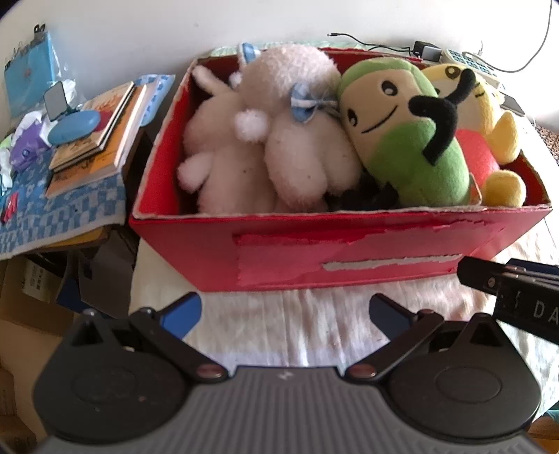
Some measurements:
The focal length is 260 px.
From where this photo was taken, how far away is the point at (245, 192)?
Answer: approx. 17.8 centimetres
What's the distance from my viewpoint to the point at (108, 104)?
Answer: approx. 37.5 centimetres
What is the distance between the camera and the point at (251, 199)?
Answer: approx. 17.8 centimetres
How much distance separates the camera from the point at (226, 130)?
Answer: approx. 17.4 centimetres
